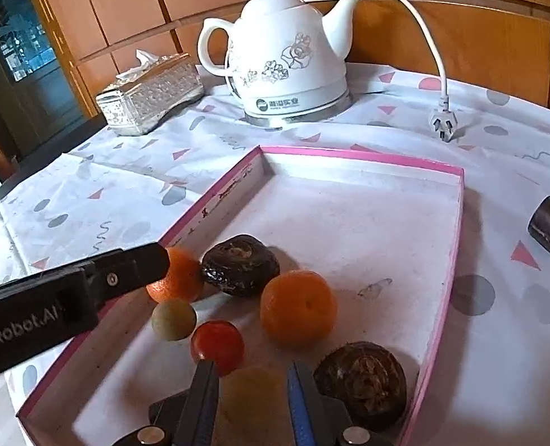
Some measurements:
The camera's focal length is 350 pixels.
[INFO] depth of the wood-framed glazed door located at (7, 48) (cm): 286.6
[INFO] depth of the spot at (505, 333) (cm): 15.9
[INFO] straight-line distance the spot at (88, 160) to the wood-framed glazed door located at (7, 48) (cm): 427.5
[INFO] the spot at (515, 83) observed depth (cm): 34.2
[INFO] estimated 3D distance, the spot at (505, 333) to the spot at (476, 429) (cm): 6.2
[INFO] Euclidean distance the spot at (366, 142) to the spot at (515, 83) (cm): 24.5
